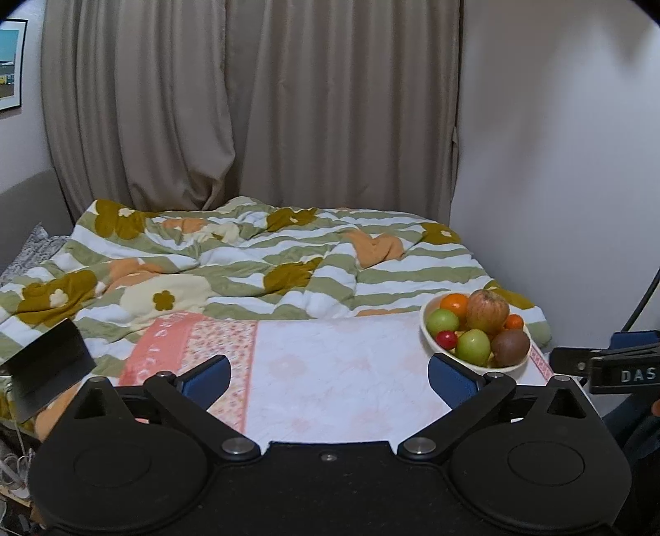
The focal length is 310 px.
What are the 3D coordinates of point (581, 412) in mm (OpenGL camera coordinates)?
(78, -38, -65)

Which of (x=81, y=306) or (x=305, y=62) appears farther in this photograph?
(x=305, y=62)

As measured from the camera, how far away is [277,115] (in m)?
1.27

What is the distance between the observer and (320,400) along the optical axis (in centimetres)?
37.4

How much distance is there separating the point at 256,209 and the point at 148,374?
3.471ft

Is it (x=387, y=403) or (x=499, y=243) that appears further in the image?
(x=499, y=243)

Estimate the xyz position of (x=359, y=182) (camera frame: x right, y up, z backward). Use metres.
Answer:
(0.152, 0.537, -1.515)

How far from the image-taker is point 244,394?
1.227ft

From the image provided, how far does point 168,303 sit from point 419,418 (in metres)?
0.72

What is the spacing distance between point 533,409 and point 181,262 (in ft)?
3.46

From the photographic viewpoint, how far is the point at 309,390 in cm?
38.8

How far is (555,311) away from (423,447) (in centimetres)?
106.1

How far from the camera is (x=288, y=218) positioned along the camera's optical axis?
1.30m

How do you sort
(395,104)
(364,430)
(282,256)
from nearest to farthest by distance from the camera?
(364,430) → (282,256) → (395,104)

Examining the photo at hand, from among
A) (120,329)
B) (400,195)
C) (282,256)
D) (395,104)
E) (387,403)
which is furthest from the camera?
(400,195)

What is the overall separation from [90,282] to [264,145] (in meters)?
0.97

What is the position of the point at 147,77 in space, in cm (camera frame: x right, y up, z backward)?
(-81.4, 94.1, -95.5)

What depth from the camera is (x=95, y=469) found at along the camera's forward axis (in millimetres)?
42

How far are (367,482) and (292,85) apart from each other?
1.51 meters

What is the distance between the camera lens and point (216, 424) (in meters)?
0.07

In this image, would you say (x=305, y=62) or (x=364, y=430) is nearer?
(x=364, y=430)

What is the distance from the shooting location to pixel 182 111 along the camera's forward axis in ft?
3.55

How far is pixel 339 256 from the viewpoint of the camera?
3.171 ft
